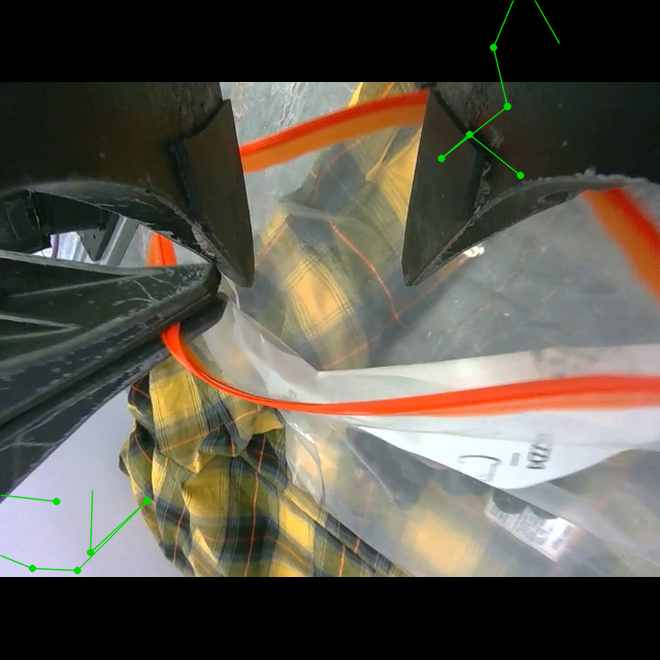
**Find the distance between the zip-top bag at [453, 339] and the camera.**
About 0.24 m

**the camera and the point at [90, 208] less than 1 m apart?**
Yes

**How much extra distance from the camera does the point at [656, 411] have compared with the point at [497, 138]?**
About 0.11 m

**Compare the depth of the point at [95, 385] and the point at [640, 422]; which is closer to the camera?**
The point at [95, 385]

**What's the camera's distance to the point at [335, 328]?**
About 0.30 m

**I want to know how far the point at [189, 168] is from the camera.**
About 0.08 m

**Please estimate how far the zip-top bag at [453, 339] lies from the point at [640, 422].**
About 0.10 m

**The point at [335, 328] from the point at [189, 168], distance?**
About 0.22 m

